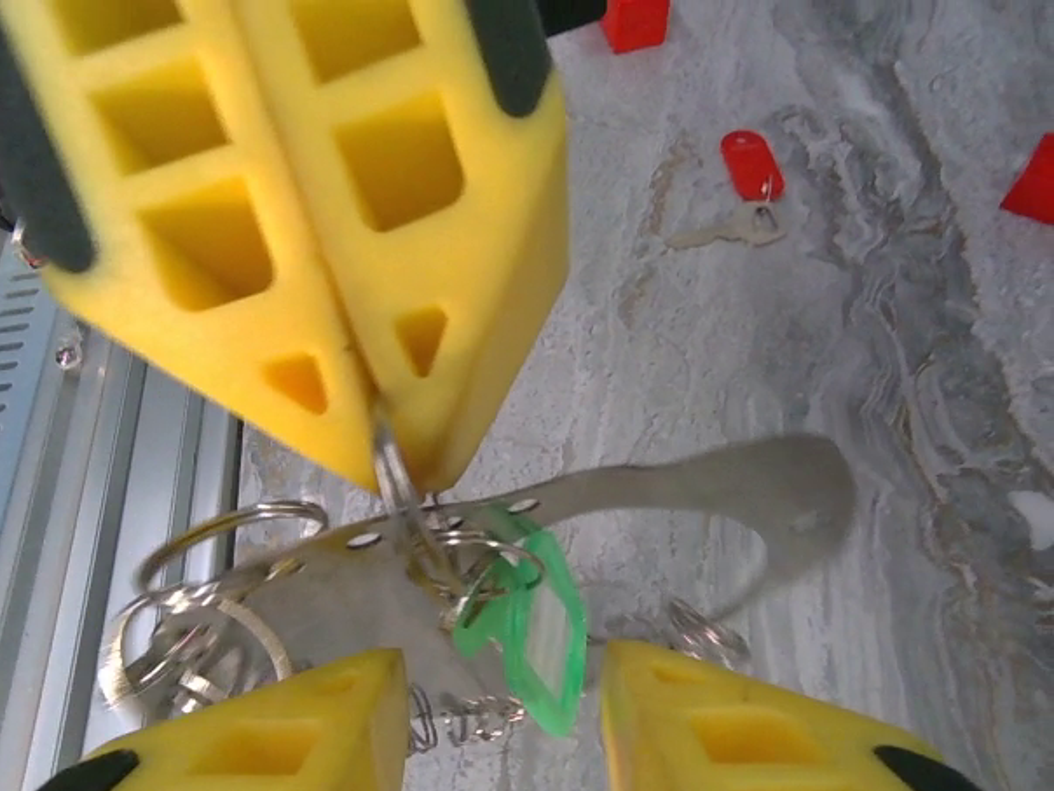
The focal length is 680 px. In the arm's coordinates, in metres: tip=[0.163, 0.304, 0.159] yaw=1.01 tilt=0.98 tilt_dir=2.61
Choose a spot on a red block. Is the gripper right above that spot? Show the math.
Red block: pixel (632, 25)
Going straight down, the gripper lands at: (530, 759)
Gap right in the picture ≈ 0.071 m
Gap up in the picture ≈ 0.352 m
Picture right, in the arm's axes = (cos(yaw), sin(yaw)) = (cos(1.01), sin(1.01)) = (0.532, 0.847)
Picture up, in the arm's axes = (-sin(yaw), cos(yaw)) = (-0.847, 0.532)
Move = gap right × picture right + gap up × picture up = 0.071 × (0.532, 0.847) + 0.352 × (-0.847, 0.532) = (-0.260, 0.247) m
Target = tip + move = (0.163, 0.304) + (-0.260, 0.247) = (-0.097, 0.551) m
Distance to move = √((-0.260)² + 0.247²) = 0.359 m
Lined up (within 0.02 m)? 0.359 ≥ 0.02, so no
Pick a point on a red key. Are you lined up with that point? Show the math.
Red key: pixel (758, 178)
Going straight down, the gripper lands at: (530, 759)
Gap right in the picture ≈ 0.118 m
Gap up in the picture ≈ 0.242 m
Picture right, in the arm's axes = (cos(yaw), sin(yaw)) = (cos(1.01), sin(1.01)) = (0.532, 0.847)
Picture up, in the arm's axes = (-sin(yaw), cos(yaw)) = (-0.847, 0.532)
Move = gap right × picture right + gap up × picture up = 0.118 × (0.532, 0.847) + 0.242 × (-0.847, 0.532) = (-0.142, 0.229) m
Target = tip + move = (0.163, 0.304) + (-0.142, 0.229) = (0.021, 0.533) m
Distance to move = √((-0.142)² + 0.229²) = 0.269 m
Lined up (within 0.02 m)? 0.269 ≥ 0.02, so no
